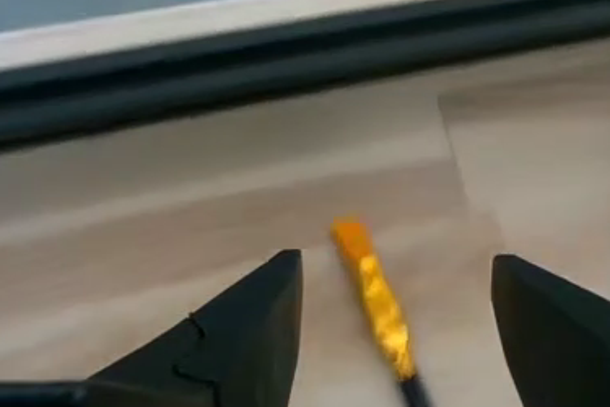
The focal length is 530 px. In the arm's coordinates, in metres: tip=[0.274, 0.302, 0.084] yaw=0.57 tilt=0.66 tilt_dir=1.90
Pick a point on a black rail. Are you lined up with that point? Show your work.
Black rail: pixel (313, 64)
Where the gripper would land if it went straight down: (345, 299)
Offset right in the picture ≈ -0.014 m
Offset up in the picture ≈ 0.072 m
Picture right, in the arm's axes = (cos(yaw), sin(yaw)) = (cos(0.57), sin(0.57)) = (0.842, 0.540)
Picture up, in the arm's axes = (-sin(yaw), cos(yaw)) = (-0.540, 0.842)
Move = offset right * picture right + offset up * picture up = -0.014 * (0.842, 0.540) + 0.072 * (-0.540, 0.842) = (-0.051, 0.053) m
New position = tip + move = (0.274, 0.302) + (-0.051, 0.053) = (0.223, 0.355) m
Length of the move = sqrt((-0.051)^2 + 0.053^2) = 0.074 m
Lined up (within 0.02 m)? 0.074 >= 0.02, so no
